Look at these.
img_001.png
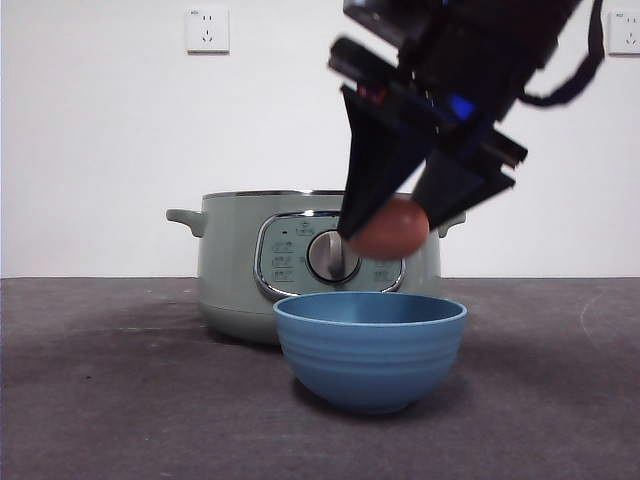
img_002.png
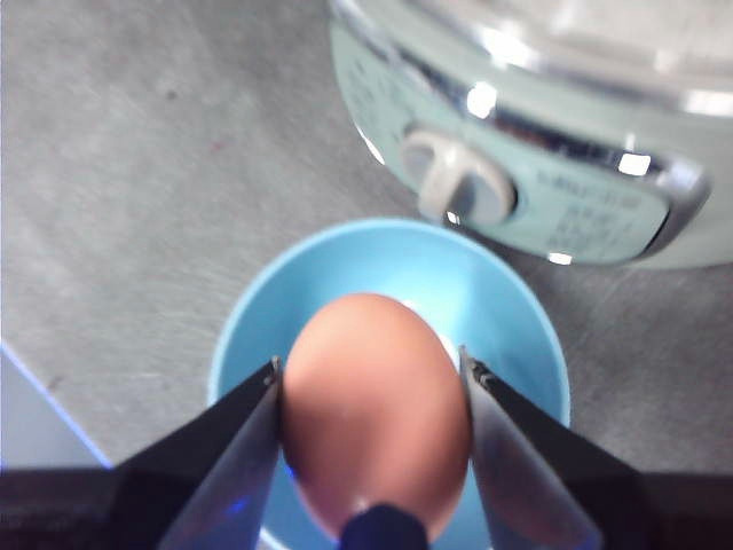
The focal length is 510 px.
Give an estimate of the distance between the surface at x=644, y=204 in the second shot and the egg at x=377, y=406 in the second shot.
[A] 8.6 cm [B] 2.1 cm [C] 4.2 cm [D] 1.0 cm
A
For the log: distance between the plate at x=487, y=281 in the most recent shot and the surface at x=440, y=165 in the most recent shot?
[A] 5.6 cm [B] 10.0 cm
A
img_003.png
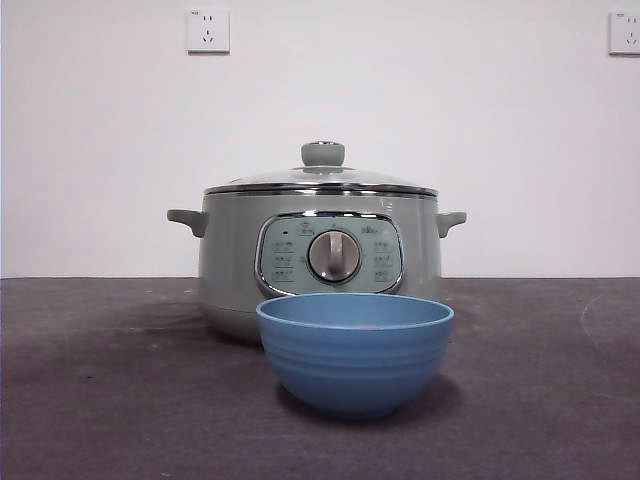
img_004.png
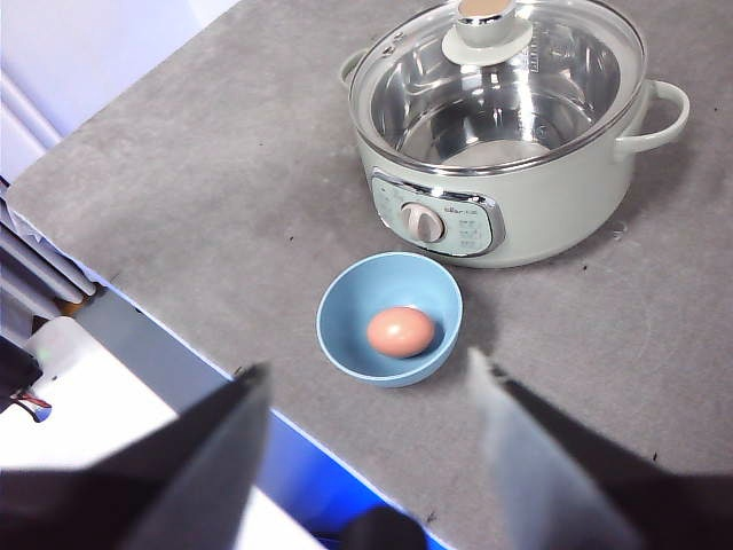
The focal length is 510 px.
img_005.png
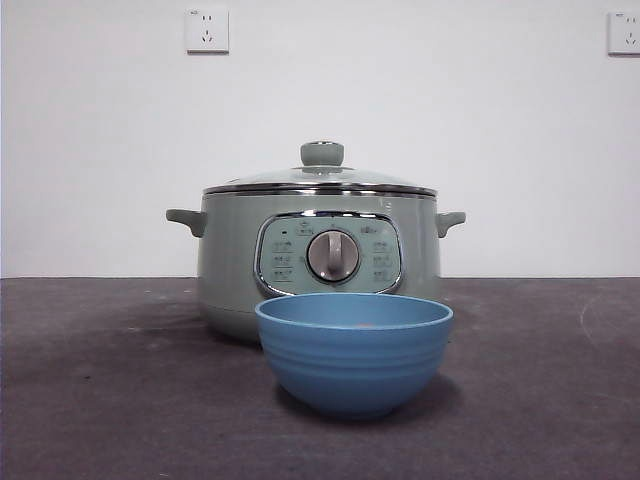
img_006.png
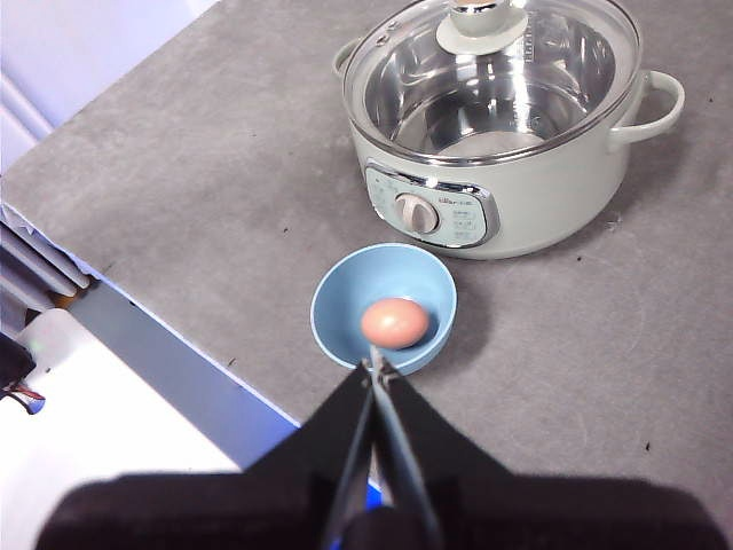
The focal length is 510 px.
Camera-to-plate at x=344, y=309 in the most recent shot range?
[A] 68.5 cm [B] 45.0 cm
B
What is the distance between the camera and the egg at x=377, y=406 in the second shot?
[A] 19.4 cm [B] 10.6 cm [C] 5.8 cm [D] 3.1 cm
B
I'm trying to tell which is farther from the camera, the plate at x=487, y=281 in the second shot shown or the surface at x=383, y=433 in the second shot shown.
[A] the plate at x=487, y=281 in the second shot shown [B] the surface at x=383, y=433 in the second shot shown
A
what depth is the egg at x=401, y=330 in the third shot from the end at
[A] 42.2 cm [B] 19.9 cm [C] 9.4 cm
A
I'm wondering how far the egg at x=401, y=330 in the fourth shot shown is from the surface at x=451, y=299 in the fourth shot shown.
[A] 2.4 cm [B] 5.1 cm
B
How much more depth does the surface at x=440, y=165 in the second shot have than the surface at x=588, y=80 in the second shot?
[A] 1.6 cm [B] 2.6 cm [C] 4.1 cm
C
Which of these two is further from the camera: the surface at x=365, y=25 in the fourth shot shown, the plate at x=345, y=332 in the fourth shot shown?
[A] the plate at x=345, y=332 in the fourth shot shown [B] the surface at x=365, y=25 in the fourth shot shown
B
